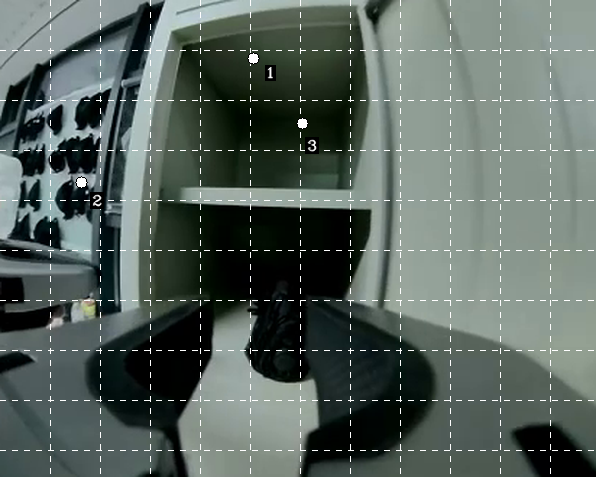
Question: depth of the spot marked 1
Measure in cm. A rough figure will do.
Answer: approx. 26 cm

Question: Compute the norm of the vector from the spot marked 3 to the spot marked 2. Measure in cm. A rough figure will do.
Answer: approx. 147 cm

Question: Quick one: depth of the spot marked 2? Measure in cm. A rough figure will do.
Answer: approx. 97 cm

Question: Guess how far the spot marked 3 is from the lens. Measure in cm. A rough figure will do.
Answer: approx. 54 cm

